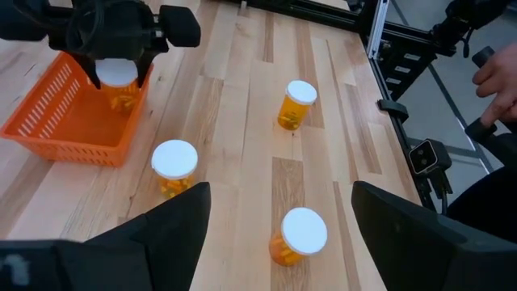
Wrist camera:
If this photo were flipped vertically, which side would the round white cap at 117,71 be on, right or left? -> left
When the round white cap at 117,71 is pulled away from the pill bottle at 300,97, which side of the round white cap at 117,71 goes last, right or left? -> right
